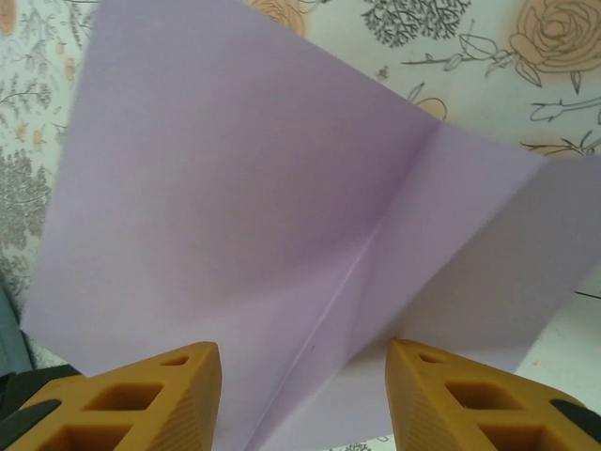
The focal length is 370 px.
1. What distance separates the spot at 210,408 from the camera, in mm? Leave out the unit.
86
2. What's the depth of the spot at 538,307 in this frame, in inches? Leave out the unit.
4.0
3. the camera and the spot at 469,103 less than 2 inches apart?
no
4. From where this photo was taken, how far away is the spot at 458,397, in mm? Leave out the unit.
73
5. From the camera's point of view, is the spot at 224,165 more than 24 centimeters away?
no
